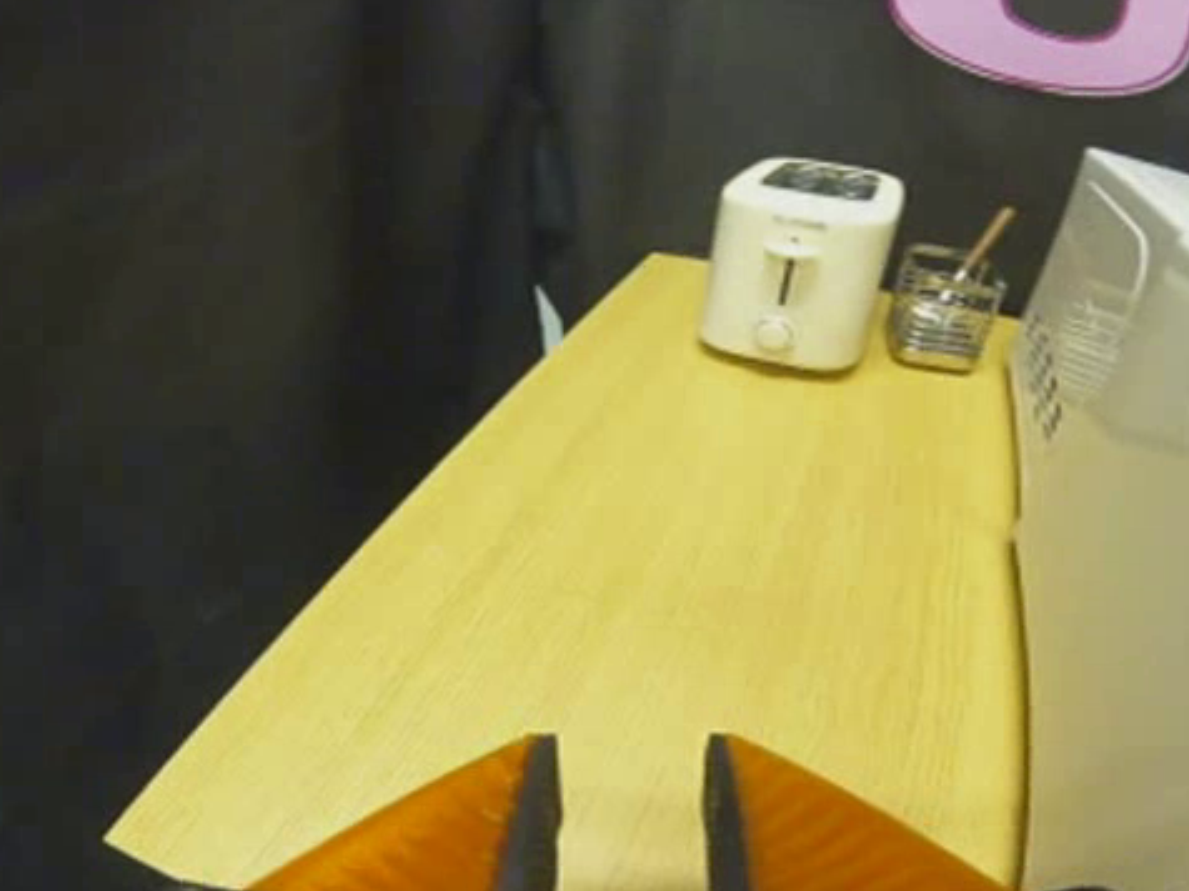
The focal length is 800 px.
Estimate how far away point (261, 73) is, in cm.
40.4
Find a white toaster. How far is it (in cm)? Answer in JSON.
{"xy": [804, 229], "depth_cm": 50.8}
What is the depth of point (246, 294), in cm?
47.2
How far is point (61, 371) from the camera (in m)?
0.360
